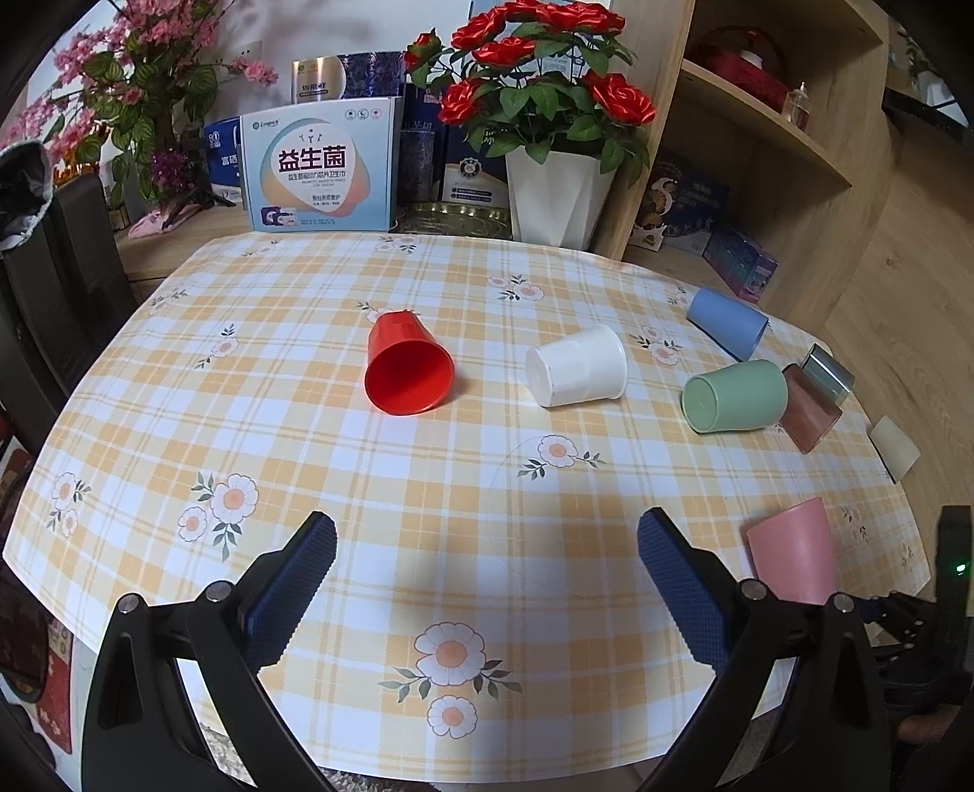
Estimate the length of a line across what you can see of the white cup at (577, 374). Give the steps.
Real size ≈ 5.4 cm
Edge pixels: (570, 335), (582, 402)
Size in pixels = √((582 - 570)² + (402 - 335)²) = 68 px
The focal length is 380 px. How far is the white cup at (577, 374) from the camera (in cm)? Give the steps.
Depth = focal length · real size / size in pixels = 380 · 5.4 / 68 = 30.2 cm
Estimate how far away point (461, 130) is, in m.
0.579
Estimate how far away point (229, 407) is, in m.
0.260
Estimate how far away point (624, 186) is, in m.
0.441
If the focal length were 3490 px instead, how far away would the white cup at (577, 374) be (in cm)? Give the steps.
Depth = focal length · real size / size in pixels = 3490 · 5.4 / 68 = 277.1 cm
